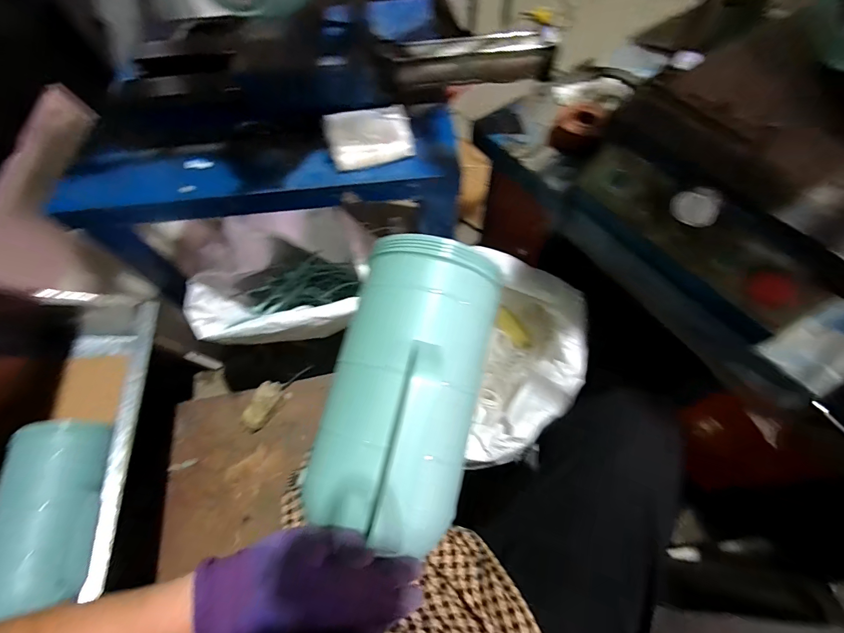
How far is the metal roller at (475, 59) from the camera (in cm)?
62.7
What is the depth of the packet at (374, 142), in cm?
57.7
